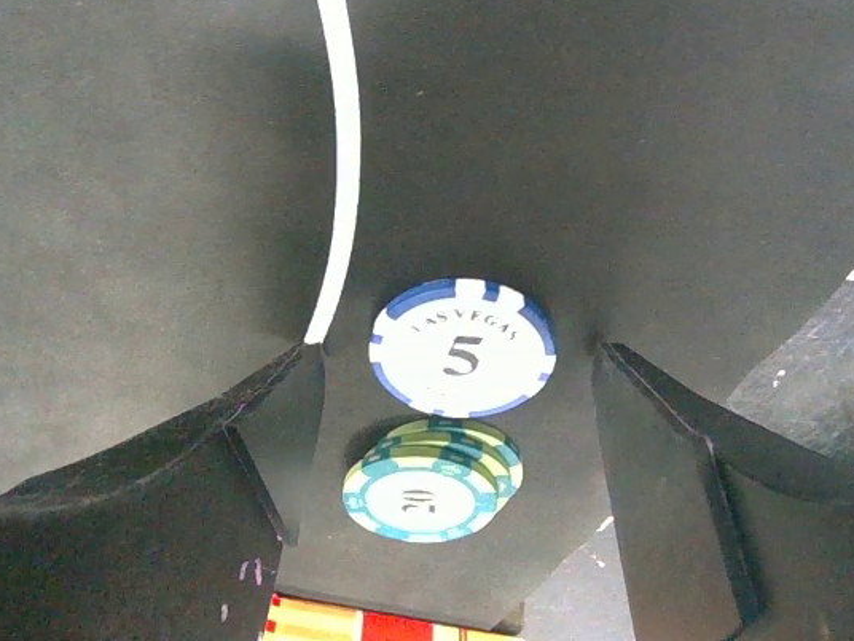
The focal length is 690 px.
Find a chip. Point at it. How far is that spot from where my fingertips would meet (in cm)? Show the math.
Where the fingertips would meet: pixel (457, 354), depth ≈ 14.9 cm
Chip: pixel (462, 337), depth ≈ 14.6 cm
Forward = object depth − fingertip depth = 14.6 − 14.9 = -0.3 cm
Right of the fingertips ≈ 0.1 cm
Down from the fingertips ≈ -0.4 cm
Total distance = √(forward² + right² + down²) = √((-0.3)² + 0.1² + (-0.4)²) = 0.5 cm
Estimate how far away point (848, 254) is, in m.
0.138
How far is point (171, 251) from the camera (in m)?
0.140
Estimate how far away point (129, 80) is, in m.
0.116
